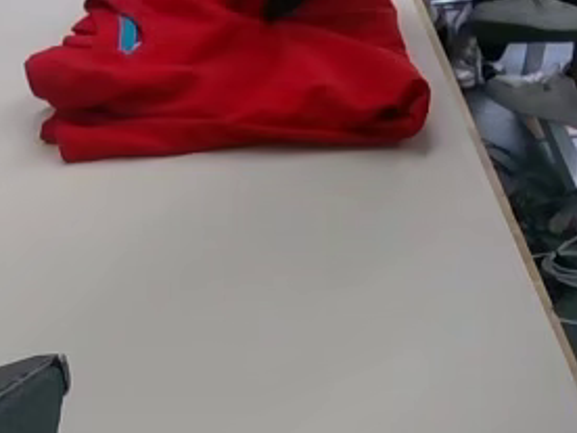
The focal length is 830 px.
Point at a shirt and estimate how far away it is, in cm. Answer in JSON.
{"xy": [216, 53], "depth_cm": 45.5}
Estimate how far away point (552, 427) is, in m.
0.28
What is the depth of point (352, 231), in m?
0.36
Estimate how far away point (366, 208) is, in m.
0.38
